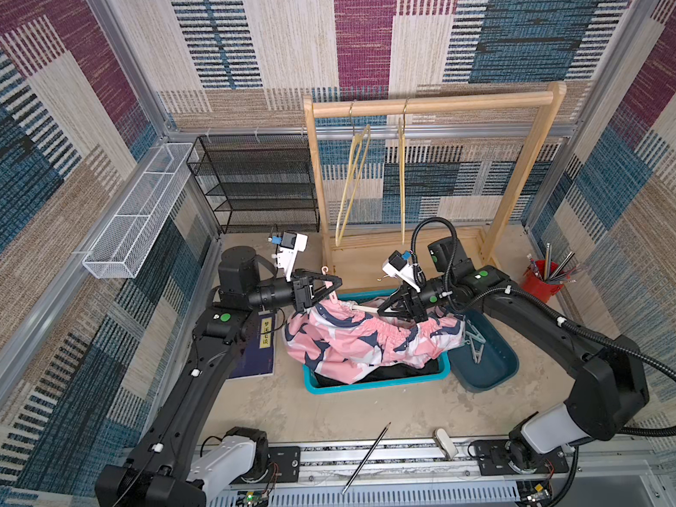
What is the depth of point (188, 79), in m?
0.846
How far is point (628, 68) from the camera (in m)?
0.805
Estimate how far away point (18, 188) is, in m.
0.546
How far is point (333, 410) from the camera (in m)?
0.831
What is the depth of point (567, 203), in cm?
104.6
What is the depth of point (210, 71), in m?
0.829
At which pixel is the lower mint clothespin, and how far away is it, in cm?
(474, 333), 94.1 cm
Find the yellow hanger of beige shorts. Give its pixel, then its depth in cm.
(352, 184), 113.5 cm
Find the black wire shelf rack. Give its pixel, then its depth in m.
(253, 183), 1.116 m
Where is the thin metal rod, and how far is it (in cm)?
(382, 435), 79.0 cm
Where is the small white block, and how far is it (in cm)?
(446, 445), 75.2 cm
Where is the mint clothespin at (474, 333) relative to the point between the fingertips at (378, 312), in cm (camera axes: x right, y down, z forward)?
28.7, 9.4, 20.5
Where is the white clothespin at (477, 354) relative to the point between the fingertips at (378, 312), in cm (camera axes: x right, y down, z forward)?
28.0, 14.3, 16.3
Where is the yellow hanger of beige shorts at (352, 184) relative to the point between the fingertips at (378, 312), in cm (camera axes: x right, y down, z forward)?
-7.1, -37.8, 40.0
